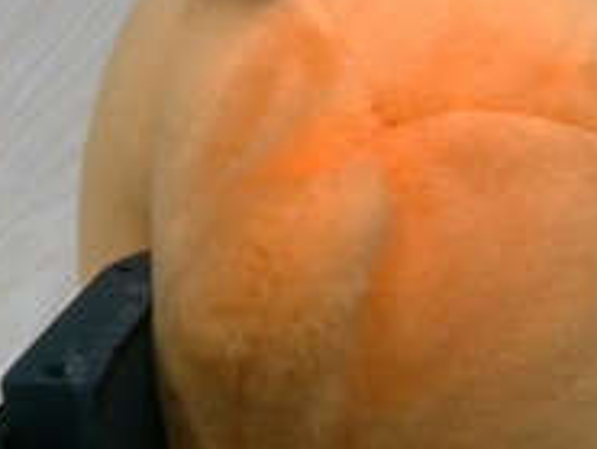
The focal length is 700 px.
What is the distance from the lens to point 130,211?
0.320 ft

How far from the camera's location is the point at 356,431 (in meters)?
0.07

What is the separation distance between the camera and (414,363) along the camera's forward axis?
0.214 feet

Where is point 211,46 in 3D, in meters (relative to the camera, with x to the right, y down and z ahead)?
(-0.009, -0.020, 0.080)

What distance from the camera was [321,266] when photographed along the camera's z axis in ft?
0.21

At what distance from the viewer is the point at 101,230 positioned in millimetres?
104

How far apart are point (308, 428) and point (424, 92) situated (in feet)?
0.12

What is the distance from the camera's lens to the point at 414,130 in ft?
0.23

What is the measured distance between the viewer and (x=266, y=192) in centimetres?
6.9

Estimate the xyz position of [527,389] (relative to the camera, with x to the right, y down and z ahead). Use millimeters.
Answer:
(22, 16, 66)

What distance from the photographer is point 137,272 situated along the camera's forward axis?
90 mm

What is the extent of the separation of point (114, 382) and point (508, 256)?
0.133 feet

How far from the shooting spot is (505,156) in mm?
68

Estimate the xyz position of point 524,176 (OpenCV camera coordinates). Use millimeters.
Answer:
(22, -5, 67)

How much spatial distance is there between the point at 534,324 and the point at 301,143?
29 millimetres

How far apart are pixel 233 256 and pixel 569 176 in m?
0.03
